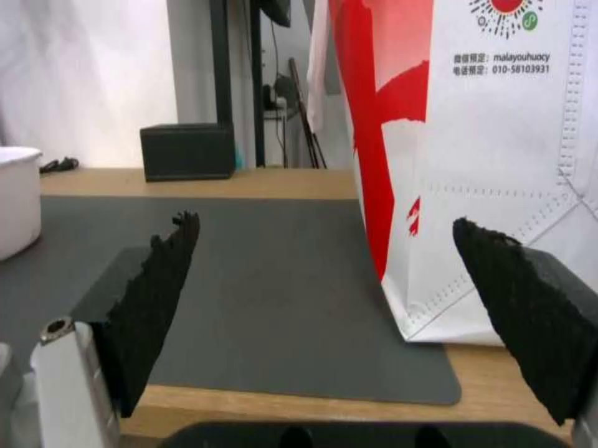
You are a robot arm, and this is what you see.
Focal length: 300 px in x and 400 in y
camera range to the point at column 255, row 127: 1.511 metres
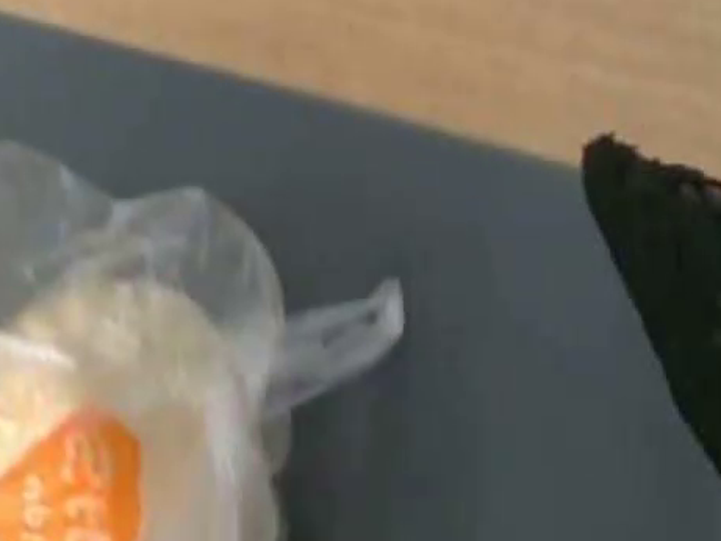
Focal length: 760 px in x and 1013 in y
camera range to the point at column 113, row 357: 0.148 metres
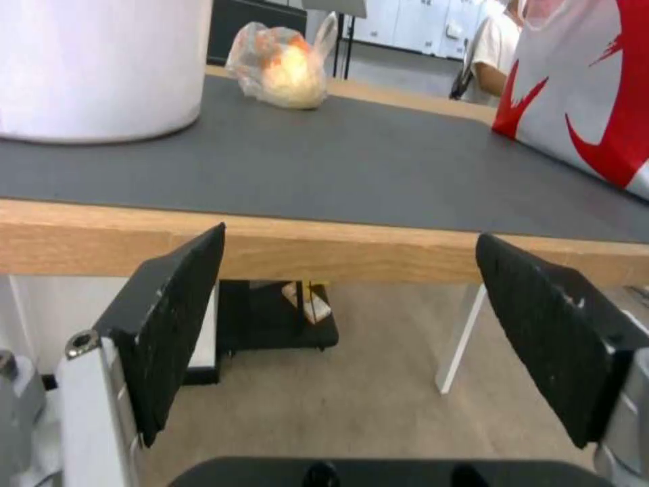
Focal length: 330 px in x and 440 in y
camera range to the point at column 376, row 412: 1.107 metres
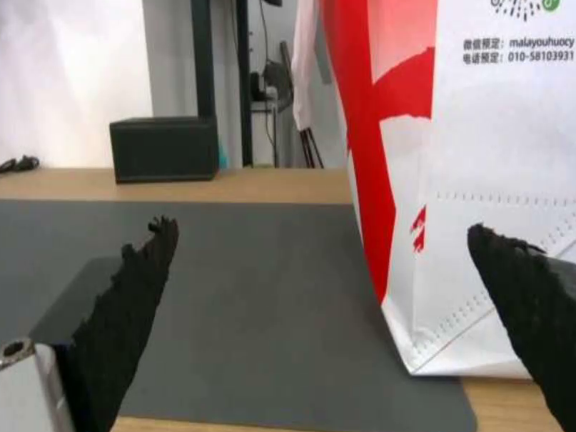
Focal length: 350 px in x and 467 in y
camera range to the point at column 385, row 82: 0.218 metres
